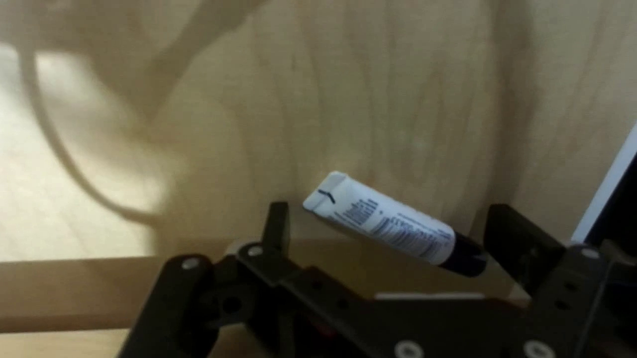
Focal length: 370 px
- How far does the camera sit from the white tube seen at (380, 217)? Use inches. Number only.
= 5.6
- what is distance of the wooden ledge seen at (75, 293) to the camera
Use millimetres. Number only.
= 196
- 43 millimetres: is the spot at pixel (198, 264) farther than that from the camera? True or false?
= True.
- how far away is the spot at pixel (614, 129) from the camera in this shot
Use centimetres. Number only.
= 14.1
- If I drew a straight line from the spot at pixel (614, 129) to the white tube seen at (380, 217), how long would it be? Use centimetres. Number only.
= 9.6
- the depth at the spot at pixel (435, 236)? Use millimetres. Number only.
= 148
